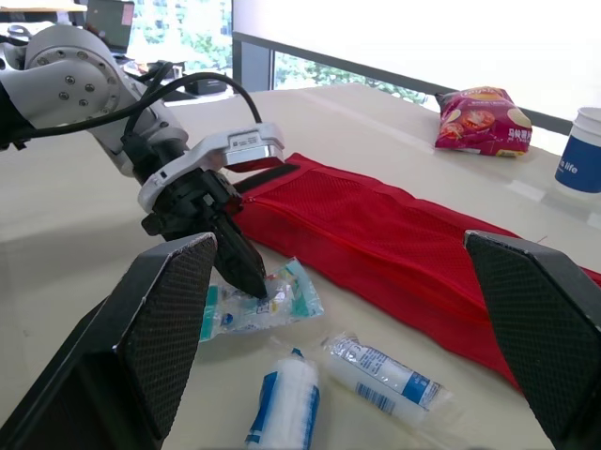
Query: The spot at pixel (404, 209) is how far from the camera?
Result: 39.7 centimeters
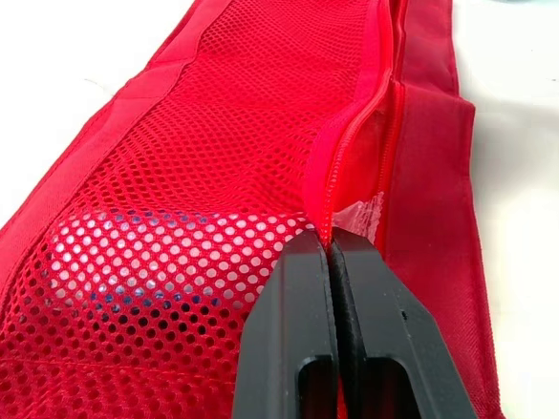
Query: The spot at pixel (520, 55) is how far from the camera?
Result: 22.8 centimeters
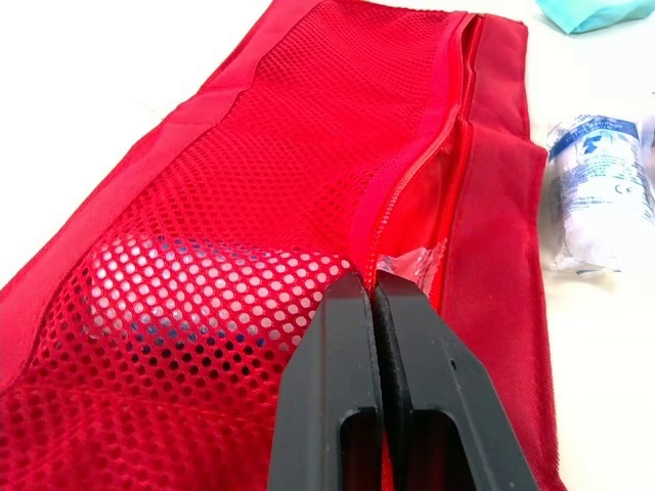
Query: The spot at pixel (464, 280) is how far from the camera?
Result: 14.0 centimeters
